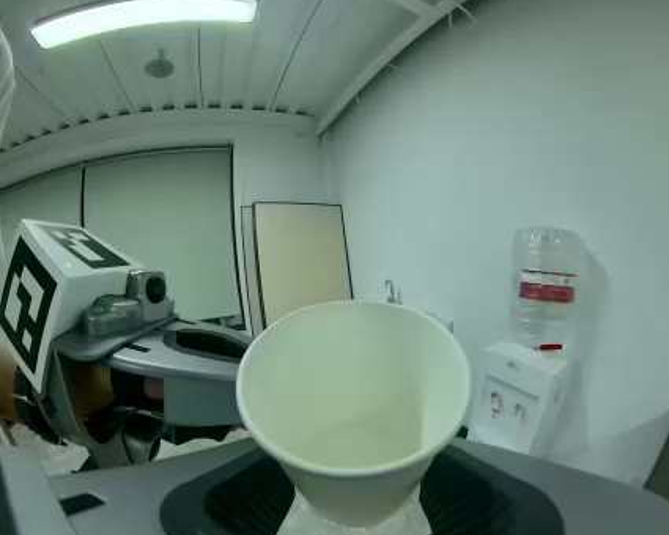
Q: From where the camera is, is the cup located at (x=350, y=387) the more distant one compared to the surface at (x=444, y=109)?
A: no
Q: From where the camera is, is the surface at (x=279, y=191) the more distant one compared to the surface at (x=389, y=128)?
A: yes
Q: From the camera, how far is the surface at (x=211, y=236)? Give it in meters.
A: 2.47
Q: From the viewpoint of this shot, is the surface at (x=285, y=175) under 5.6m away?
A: yes
